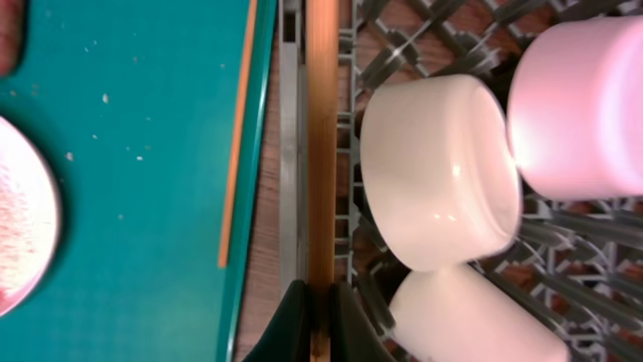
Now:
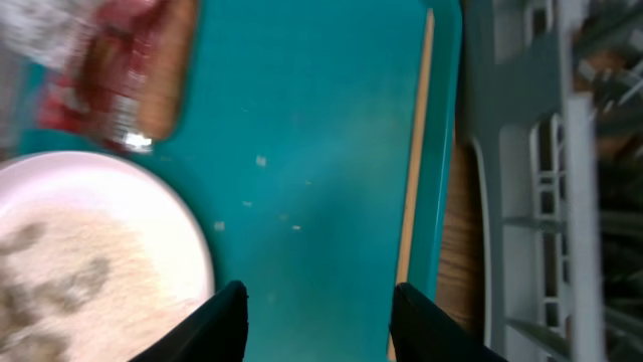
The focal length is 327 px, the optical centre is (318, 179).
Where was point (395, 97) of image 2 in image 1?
[228, 43]
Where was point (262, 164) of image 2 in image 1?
[108, 101]
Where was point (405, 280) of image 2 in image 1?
[235, 204]
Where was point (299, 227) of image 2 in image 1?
[144, 159]
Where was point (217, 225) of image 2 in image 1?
[69, 156]
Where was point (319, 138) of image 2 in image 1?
[160, 79]
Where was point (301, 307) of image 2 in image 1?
[148, 226]
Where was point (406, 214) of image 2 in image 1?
[236, 149]
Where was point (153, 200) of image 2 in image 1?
out of view
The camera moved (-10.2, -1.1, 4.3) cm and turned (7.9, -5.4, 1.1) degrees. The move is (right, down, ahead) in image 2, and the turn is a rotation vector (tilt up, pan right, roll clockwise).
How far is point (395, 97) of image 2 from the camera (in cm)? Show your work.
Match in image 1: (228, 43)
Lens distortion: small
With the camera's turn undone = (228, 43) rotated by (-7.9, 5.4, -1.1) degrees = (262, 97)
Disparity in x = 262 − 395 = -133 px
Pixels from centre = 262 − 318 = -56 px
Depth = (focal length × move right − pixels from centre × move ahead) / disparity = (327 × (-10.2) − (-56) × 4.3) / (-133) = (-3335.4 − (-240.8)) / (-133) = -3094.6 / (-133) = 23.3 cm
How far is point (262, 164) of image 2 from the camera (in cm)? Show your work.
Match in image 1: (108, 101)
Lens distortion: small
With the camera's turn undone = (108, 101) rotated by (-7.9, 5.4, -1.1) degrees = (152, 154)
Disparity in x = 152 − 262 = -110 px
Pixels from centre = 152 − 318 = -166 px
Depth = (focal length × move right − pixels from centre × move ahead) / disparity = (327 × (-10.2) − (-166) × 4.3) / (-110) = (-3335.4 − (-713.8)) / (-110) = -2621.6 / (-110) = 23.8 cm
